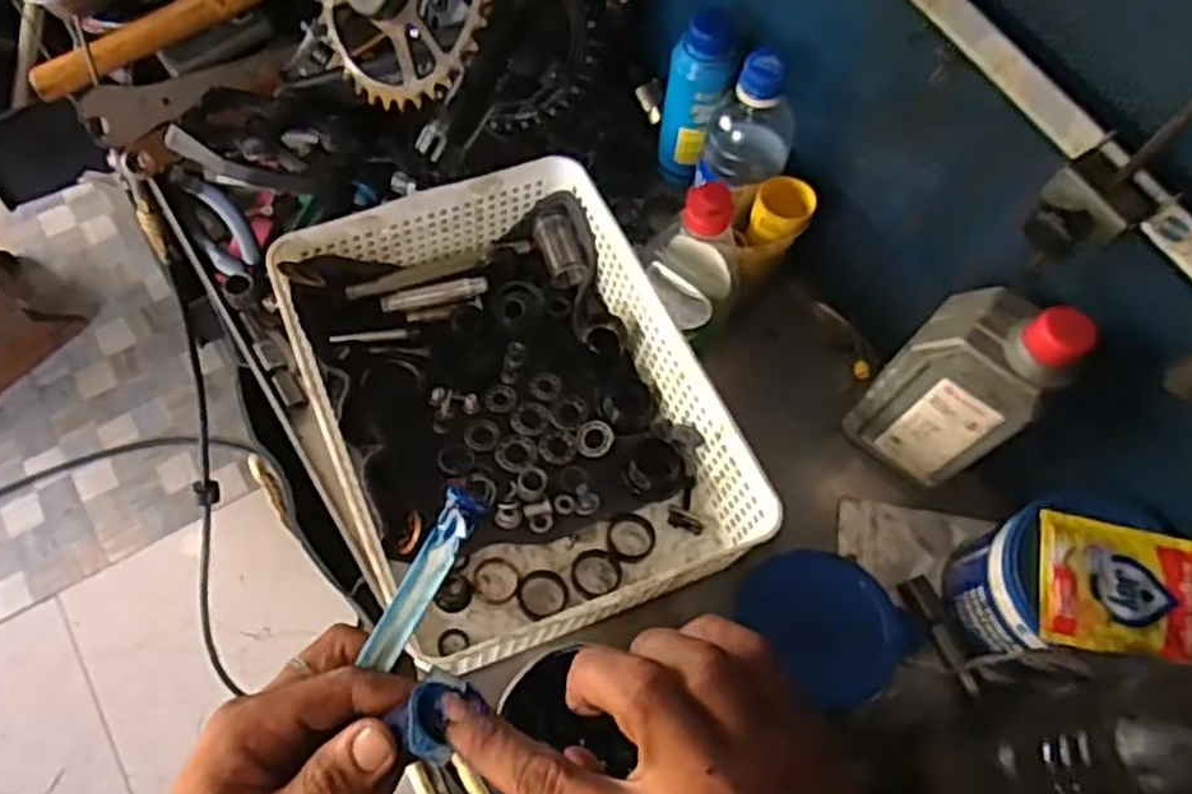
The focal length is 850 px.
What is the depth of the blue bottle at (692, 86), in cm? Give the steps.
Endpoints: (716, 9), (673, 183)
Actual size ~ 13.9 cm
Size in pixels = sqrt((716 - 673)**2 + (183 - 9)**2) = 179 px
Depth = focal length * actual size / size in pixels = 850 * 13.9 / 179 = 66.0 cm
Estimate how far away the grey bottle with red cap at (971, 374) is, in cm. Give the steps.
Endpoints: (1068, 305), (908, 479)
Actual size ~ 15.0 cm
Size in pixels = sqrt((1068 - 908)**2 + (479 - 305)**2) = 236 px
Depth = focal length * actual size / size in pixels = 850 * 15.0 / 236 = 54.0 cm
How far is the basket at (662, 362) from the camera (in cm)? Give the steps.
Endpoints: (419, 190), (600, 622)
Actual size ~ 33.0 cm
Size in pixels = sqrt((600 - 419)**2 + (622 - 190)**2) = 468 px
Depth = focal length * actual size / size in pixels = 850 * 33.0 / 468 = 59.9 cm
